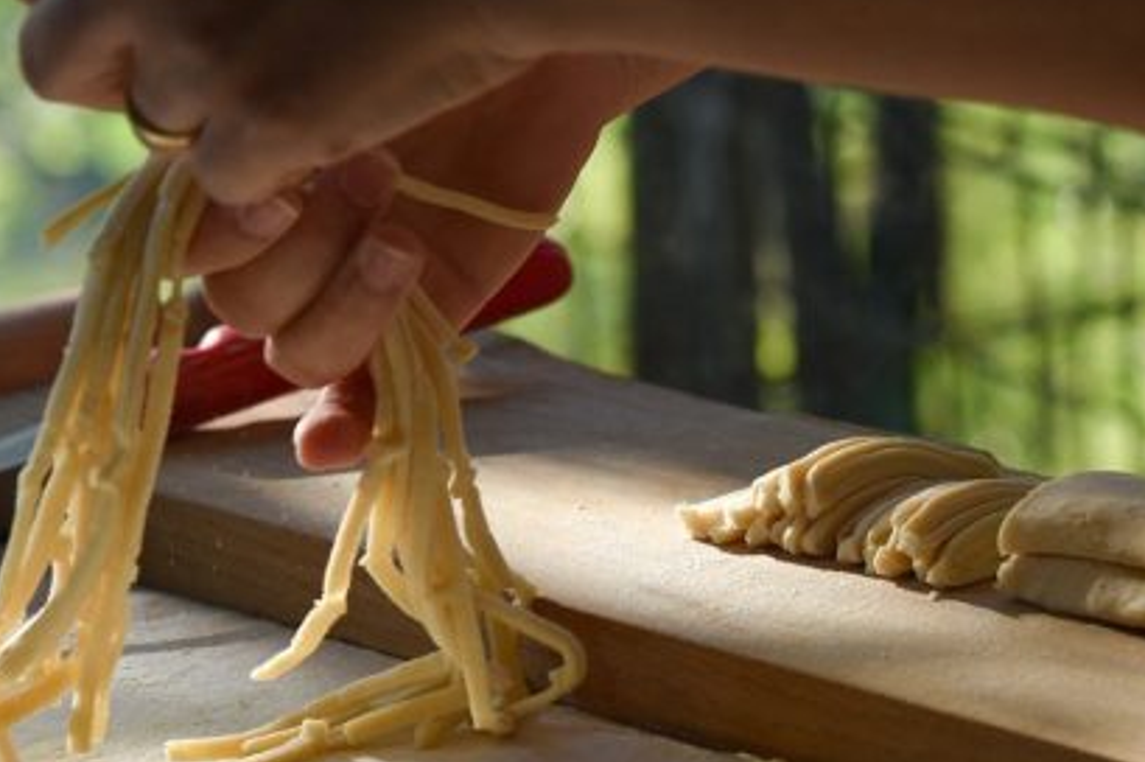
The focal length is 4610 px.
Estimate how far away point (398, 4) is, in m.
1.026
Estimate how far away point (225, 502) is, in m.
1.306
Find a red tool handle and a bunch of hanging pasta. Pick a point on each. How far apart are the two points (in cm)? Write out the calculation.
Red tool handle: pixel (253, 382), depth ≈ 140.1 cm
Bunch of hanging pasta: pixel (57, 511), depth ≈ 116.5 cm
Difference in the image plane ≈ 4.3 cm
Depth difference = 140.1 − 116.5 = 23.6 cm
Straight-line distance = √(difference in the image plane² + depth difference²) = √(4.3² + 23.6²) = 24.0 cm
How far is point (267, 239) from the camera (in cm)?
114.9
